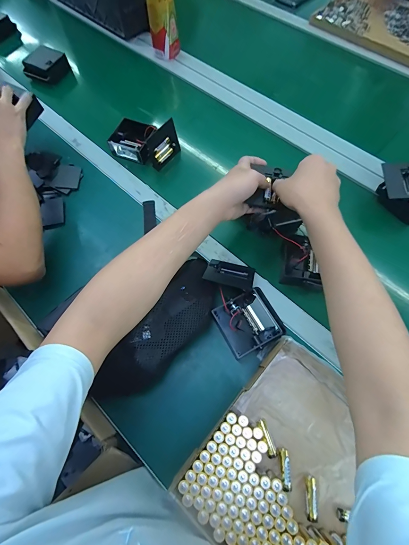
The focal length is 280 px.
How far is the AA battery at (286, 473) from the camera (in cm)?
38.2
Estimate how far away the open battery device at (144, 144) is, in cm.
61.1
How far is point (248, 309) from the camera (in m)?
0.438
